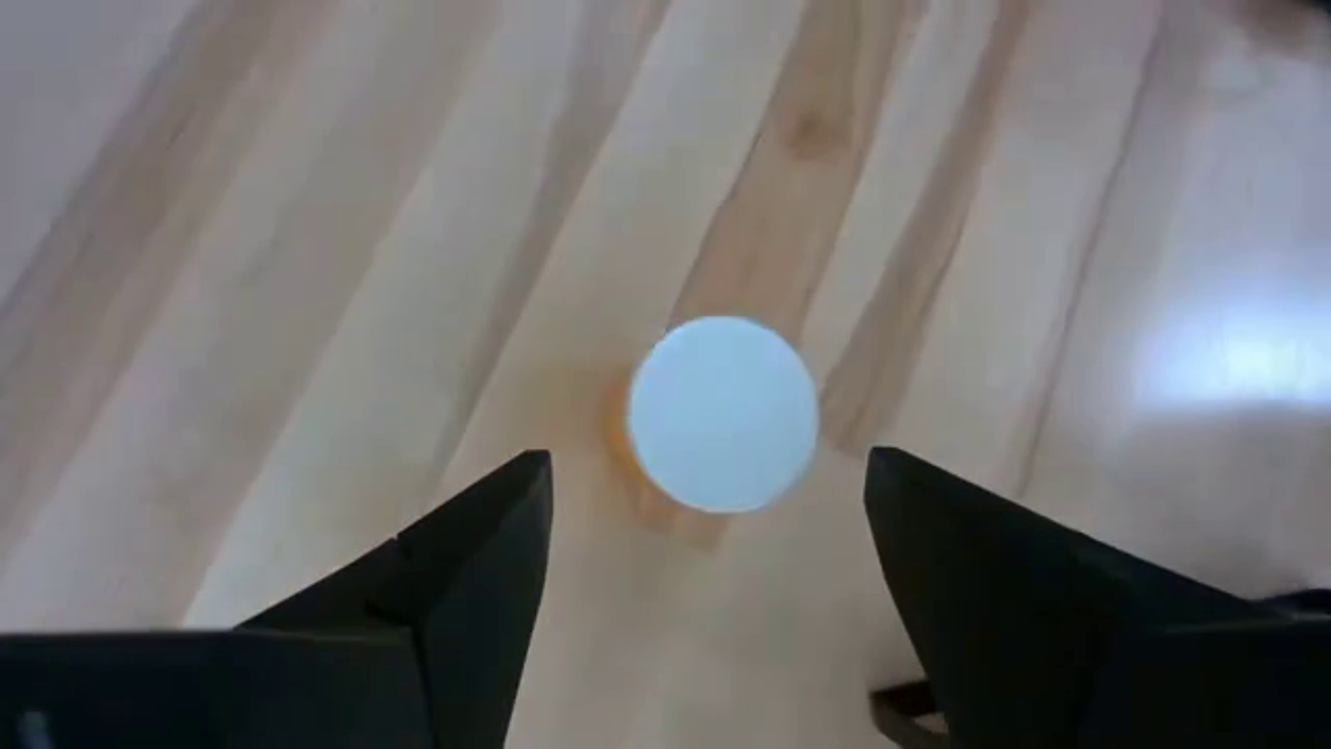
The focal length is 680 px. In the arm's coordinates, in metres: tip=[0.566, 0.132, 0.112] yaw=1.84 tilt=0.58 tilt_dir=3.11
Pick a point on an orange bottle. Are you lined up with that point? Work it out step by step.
Orange bottle: pixel (724, 417)
Going straight down, the gripper lands at: (677, 488)
Offset right in the picture: about 0.011 m
Offset up in the picture: about 0.016 m
Picture right, in the arm's axes = (cos(yaw), sin(yaw)) = (cos(1.84), sin(1.84)) = (-0.266, 0.964)
Picture up, in the arm's axes = (-sin(yaw), cos(yaw)) = (-0.964, -0.266)
Move = offset right * picture right + offset up * picture up = 0.011 * (-0.266, 0.964) + 0.016 * (-0.964, -0.266) = (-0.018, 0.006) m
Target = tip + move = (0.566, 0.132) + (-0.018, 0.006) = (0.548, 0.138) m
Distance to move = sqrt((-0.018)^2 + 0.006^2) = 0.019 m
Lined up (within 0.02 m)? 0.019 < 0.02, so yes
